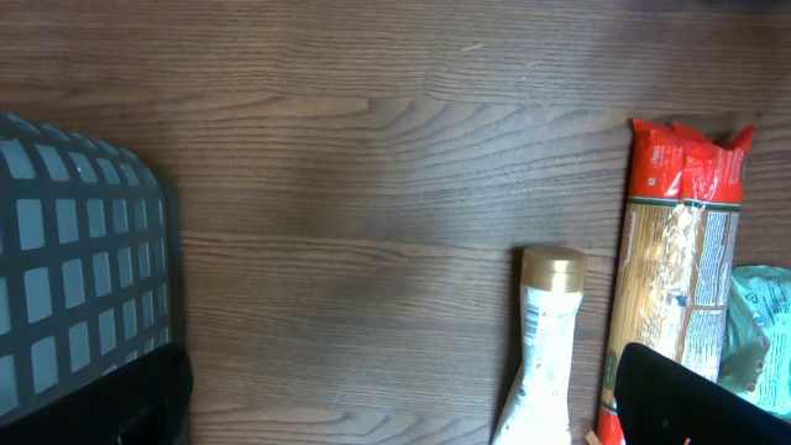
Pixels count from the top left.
**Give the straight-line distance between the teal packet and the tool tip. Measure in inches.**
14.9 in

**Give me the fingertip distance to the tube. Measure in inches.**
11.1 in

